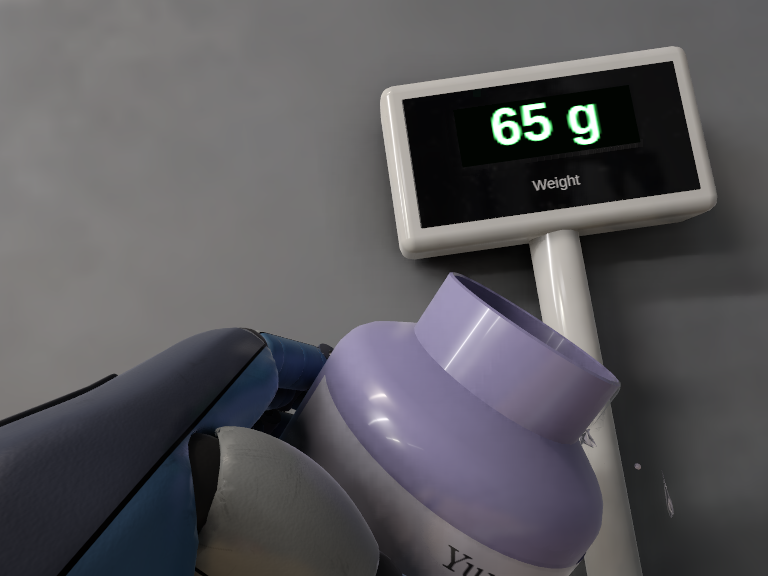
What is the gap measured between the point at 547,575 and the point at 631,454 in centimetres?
23.3

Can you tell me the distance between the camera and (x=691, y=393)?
29.9cm

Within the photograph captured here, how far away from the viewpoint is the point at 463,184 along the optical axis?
25.6cm

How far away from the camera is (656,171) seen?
254 millimetres

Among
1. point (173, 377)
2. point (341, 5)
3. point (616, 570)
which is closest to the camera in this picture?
point (173, 377)

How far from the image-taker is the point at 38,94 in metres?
0.284

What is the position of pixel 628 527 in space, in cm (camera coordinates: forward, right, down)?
(24.2, 12.9, 12.6)

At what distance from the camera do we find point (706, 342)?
0.304 meters

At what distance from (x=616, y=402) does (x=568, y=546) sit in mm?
226

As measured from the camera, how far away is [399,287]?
0.290 meters

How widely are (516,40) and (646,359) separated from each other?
0.763ft

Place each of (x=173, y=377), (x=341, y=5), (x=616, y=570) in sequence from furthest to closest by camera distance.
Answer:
(x=341, y=5)
(x=616, y=570)
(x=173, y=377)

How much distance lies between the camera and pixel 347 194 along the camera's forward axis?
294 mm

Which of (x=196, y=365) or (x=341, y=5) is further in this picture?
(x=341, y=5)

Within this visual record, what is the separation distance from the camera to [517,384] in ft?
0.333

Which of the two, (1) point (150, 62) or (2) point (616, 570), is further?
(1) point (150, 62)

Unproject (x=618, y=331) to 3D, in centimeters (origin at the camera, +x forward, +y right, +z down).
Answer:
(30.0, 15.3, 2.8)

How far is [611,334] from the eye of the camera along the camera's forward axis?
0.299 m

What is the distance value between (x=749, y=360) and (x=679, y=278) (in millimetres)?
71

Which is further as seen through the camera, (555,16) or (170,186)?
(555,16)

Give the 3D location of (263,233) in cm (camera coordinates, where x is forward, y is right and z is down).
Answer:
(28.6, -7.5, -3.4)

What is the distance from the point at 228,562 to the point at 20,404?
0.882 feet

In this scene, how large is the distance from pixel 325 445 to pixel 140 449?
0.048 m
